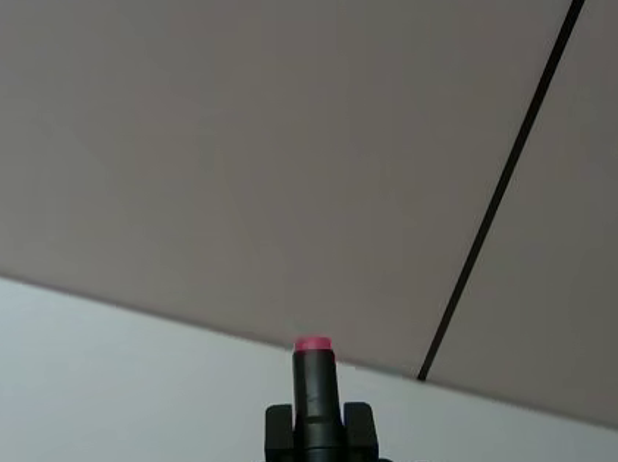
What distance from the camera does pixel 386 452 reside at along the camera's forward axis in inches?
11.34

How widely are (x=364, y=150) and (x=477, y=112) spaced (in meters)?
0.049

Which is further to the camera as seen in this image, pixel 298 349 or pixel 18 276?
pixel 18 276

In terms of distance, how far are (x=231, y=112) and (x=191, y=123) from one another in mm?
21

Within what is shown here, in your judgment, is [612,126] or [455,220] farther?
[455,220]

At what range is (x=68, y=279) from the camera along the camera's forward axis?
0.340 meters

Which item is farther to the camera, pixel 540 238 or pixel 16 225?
pixel 16 225

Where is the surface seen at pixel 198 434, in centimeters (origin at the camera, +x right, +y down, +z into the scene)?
(-5.4, 10.1, 28.2)

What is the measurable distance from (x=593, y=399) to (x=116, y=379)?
0.840ft

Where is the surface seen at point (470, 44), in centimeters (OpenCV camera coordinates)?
(6.0, -6.9, 21.6)

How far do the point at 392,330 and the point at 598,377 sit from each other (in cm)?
10.9

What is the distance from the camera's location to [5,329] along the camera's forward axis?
314 millimetres

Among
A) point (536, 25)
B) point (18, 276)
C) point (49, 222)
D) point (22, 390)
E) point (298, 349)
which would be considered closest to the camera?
point (298, 349)

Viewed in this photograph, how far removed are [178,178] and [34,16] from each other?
92 millimetres

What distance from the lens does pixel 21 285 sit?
0.338 meters

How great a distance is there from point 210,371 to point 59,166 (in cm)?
13.3

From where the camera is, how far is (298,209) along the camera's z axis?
0.277 meters

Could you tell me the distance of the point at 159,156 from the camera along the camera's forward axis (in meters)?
0.276

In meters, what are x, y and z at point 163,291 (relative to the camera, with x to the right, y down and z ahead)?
(-0.083, 0.035, 0.331)

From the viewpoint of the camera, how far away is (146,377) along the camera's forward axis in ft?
0.990

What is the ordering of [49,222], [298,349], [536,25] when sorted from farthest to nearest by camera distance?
[49,222] > [536,25] > [298,349]

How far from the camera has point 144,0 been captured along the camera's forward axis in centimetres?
23.3

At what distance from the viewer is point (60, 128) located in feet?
0.914
